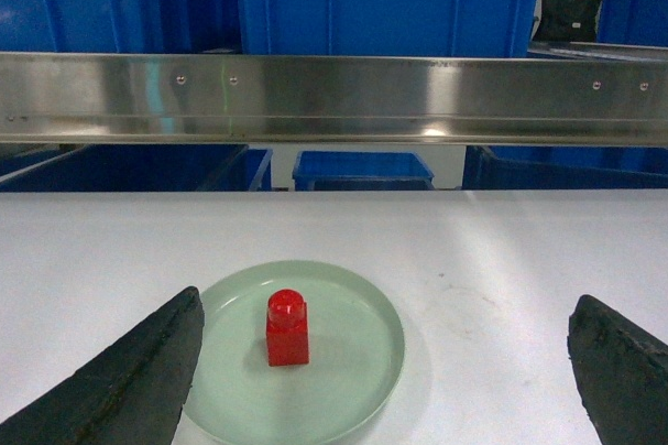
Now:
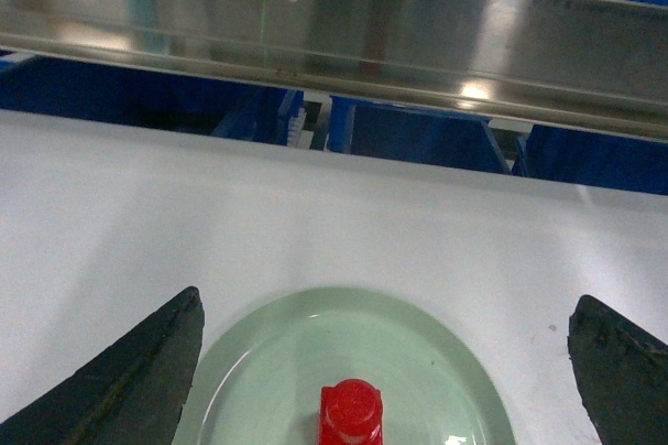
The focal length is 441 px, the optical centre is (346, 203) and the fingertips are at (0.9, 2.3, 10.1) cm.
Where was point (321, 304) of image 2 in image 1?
[272, 274]
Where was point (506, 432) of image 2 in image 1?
[400, 331]
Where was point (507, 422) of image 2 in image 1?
[400, 325]
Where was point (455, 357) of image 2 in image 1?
[366, 294]
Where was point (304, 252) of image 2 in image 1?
[263, 251]
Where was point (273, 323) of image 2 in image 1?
[237, 288]
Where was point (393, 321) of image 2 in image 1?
[323, 279]
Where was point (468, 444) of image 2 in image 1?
[375, 342]
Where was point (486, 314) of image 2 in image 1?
[394, 271]
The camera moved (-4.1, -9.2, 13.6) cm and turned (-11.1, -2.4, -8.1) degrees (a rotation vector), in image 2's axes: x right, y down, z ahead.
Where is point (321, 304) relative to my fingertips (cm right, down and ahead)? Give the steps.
Match in image 1: (272, 274)
Lens distortion: small
With the camera's turn undone = (272, 274) rotated by (11.1, 2.4, 8.1) degrees = (288, 178)
Parallax in y = 178 - 304 = -126 px
Pixels from centre = 178 - 203 = -25 px
Depth = (focal length · move down - pixels from centre · move ahead) / parallax = (441 · (-9.2) - (-25) · 13.6) / (-126) = (-4057.2 - (-340)) / (-126) = -3717.2 / (-126) = 29.5 cm
Right of the camera = (x - centre x) · depth / focal length = (321 - 346) · 29.5 / 441 = -1.7 cm
Down from the camera = (y - centre y) · depth / focal length = (304 - 203) · 29.5 / 441 = 6.8 cm
From the fingertips = (right, down, depth) - fingertips = (-1.7, 6.8, 29.5) - (0.9, 2.3, 10.1) = (-2.6, 4.5, 19.4) cm
Would the fingertips close on that exact spot? no
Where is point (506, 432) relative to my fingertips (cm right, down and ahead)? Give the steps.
Match in image 1: (400, 331)
Lens distortion: small
With the camera's turn undone = (400, 331) rotated by (11.1, 2.4, 8.1) degrees = (404, 250)
Parallax in y = 250 - 432 = -182 px
Pixels from centre = 250 - 203 = 47 px
Depth = (focal length · move down - pixels from centre · move ahead) / parallax = (441 · (-9.2) - 47 · 13.6) / (-182) = (-4057.2 - 639.2) / (-182) = -4696.4 / (-182) = 25.8 cm
Right of the camera = (x - centre x) · depth / focal length = (506 - 346) · 25.8 / 441 = 9.4 cm
Down from the camera = (y - centre y) · depth / focal length = (432 - 203) · 25.8 / 441 = 13.4 cm
From the fingertips = (right, down, depth) - fingertips = (9.4, 13.4, 25.8) - (0.9, 2.3, 10.1) = (8.5, 11.1, 15.7) cm
Would the fingertips close on that exact spot? no
